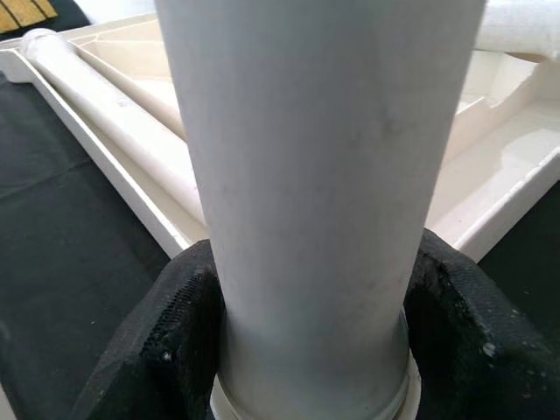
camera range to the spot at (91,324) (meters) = 0.17
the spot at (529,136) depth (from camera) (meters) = 0.23
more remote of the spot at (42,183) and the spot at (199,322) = spot at (42,183)
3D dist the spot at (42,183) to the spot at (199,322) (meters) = 0.25
